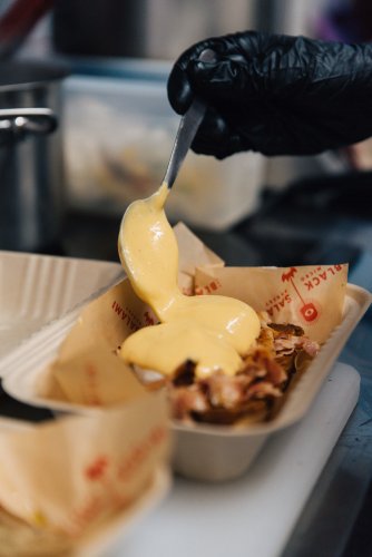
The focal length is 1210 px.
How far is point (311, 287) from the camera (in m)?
0.93
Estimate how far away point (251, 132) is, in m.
1.11
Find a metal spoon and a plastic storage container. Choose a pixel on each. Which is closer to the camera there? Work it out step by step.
Metal spoon: pixel (186, 129), depth ≈ 96.0 cm
Plastic storage container: pixel (142, 155), depth ≈ 140.1 cm
Depths: 96.0 < 140.1
Closer to the camera: metal spoon
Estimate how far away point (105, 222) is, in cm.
144.2
